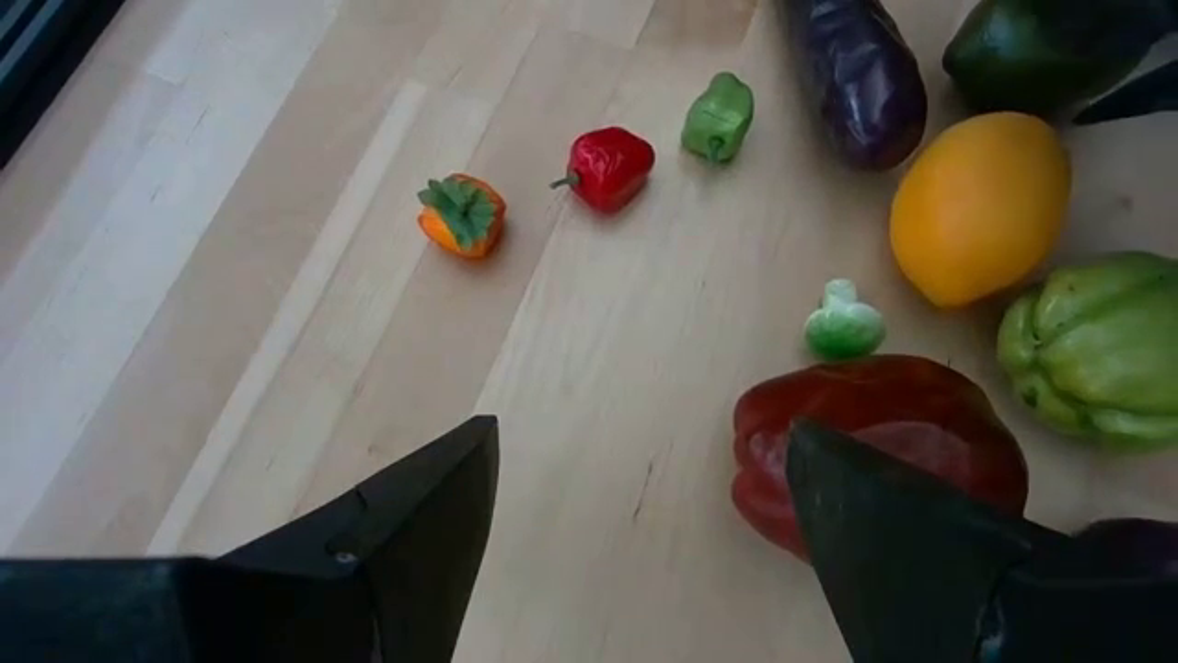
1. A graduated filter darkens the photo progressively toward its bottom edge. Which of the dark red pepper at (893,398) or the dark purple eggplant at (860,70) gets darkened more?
the dark red pepper
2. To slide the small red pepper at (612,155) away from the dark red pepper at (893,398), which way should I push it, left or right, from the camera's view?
left
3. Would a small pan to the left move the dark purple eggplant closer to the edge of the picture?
yes
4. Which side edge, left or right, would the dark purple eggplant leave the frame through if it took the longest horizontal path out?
left
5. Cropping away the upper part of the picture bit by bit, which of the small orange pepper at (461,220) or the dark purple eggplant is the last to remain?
the small orange pepper
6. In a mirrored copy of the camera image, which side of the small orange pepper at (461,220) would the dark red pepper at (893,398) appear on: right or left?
left
